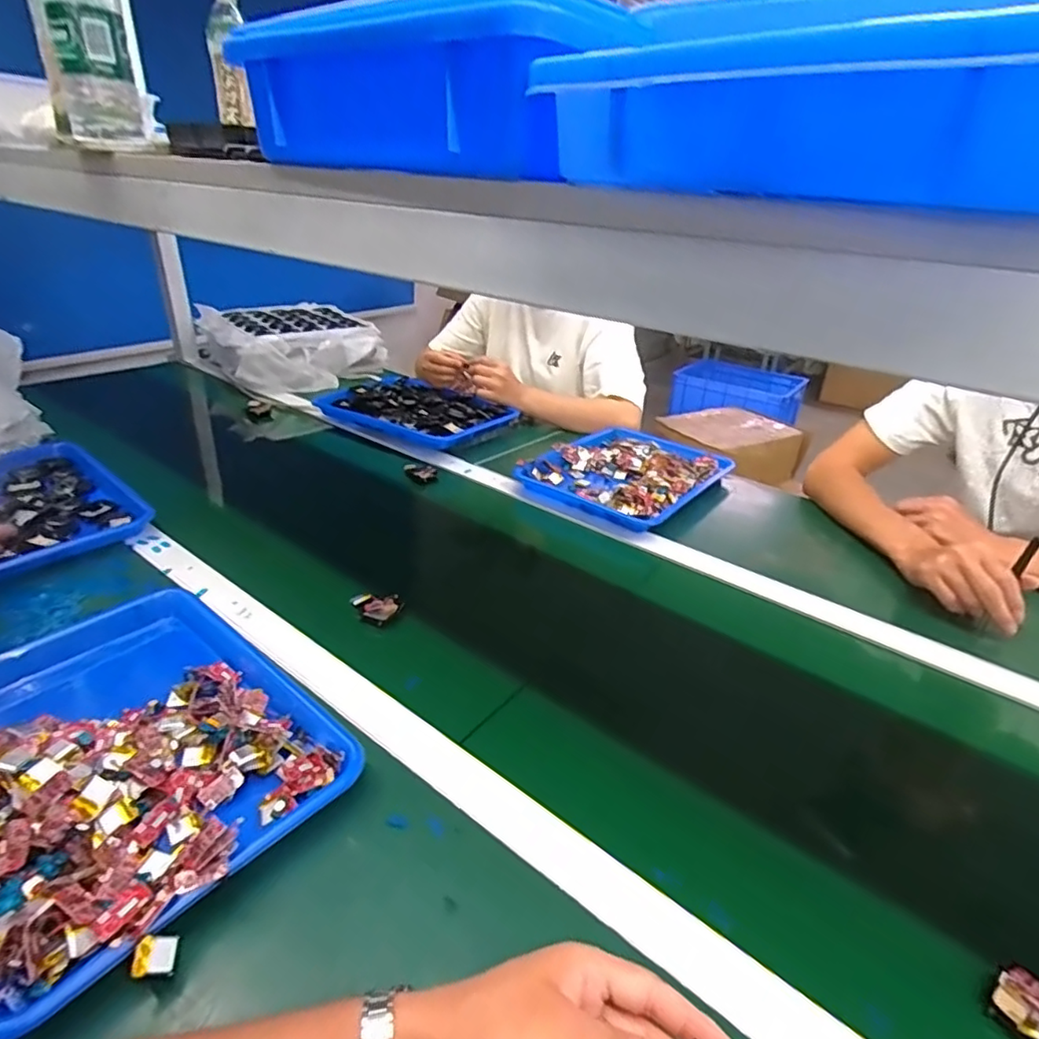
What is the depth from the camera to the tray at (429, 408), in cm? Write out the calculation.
Edge pixels: (315, 401), (519, 419)
Physical size parallel to the image plane ≈ 39.1 cm
Size in pixels = sqrt((519 - 315)^2 + (419 - 401)^2) = 205 px
Focal length ≈ 610 px
Depth = focal length * physical size / size in pixels = 610 * 39.1 / 205 = 116.3 cm
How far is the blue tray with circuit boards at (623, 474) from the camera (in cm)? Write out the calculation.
Edge pixels: (513, 475), (733, 464)
Physical size parallel to the image plane ≈ 36.1 cm
Size in pixels = sqrt((733 - 513)^2 + (475 - 464)^2) = 220 px
Depth = focal length * physical size / size in pixels = 610 * 36.1 / 220 = 100.1 cm
